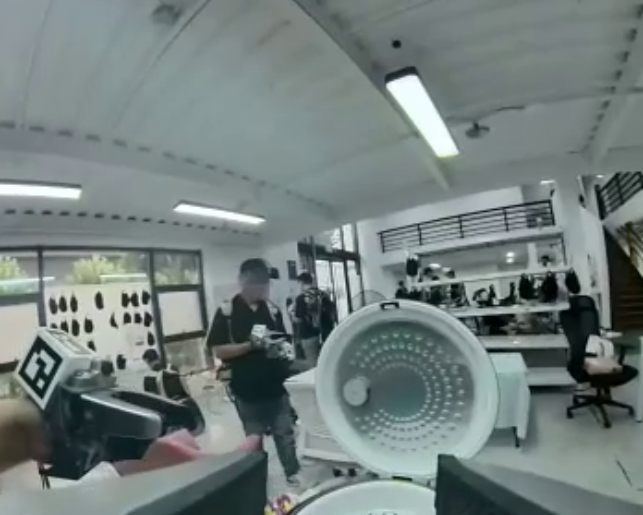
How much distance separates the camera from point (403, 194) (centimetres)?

Somewhere near 408.1 centimetres.

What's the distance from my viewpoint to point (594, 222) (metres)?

I'd say 3.542 metres.

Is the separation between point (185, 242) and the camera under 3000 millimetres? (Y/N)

N

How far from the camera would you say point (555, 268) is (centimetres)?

237.5 centimetres from the camera.

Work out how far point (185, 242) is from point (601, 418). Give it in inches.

The distance is about 234.0 inches.

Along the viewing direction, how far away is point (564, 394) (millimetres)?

It's about 2097 millimetres away.

